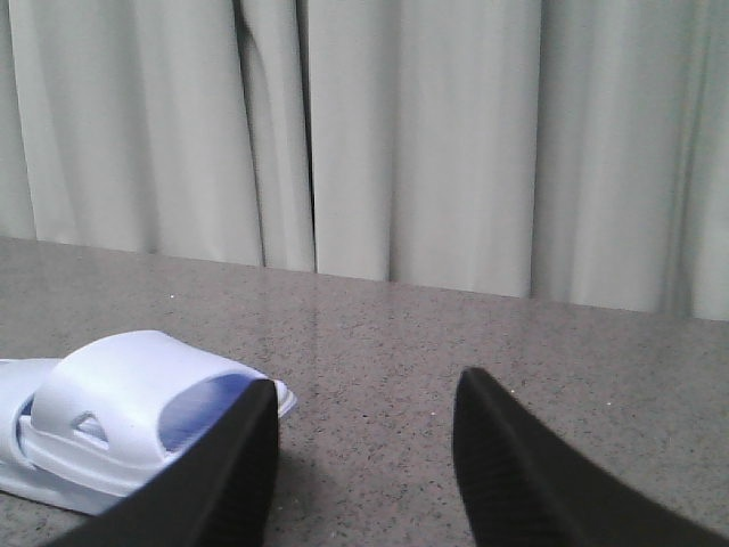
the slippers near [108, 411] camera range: 10.7 inches
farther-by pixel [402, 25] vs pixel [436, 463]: 10.0 inches
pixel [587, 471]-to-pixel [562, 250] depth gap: 21.8 inches
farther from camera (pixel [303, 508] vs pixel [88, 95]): pixel [88, 95]
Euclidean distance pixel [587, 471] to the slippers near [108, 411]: 10.0 inches
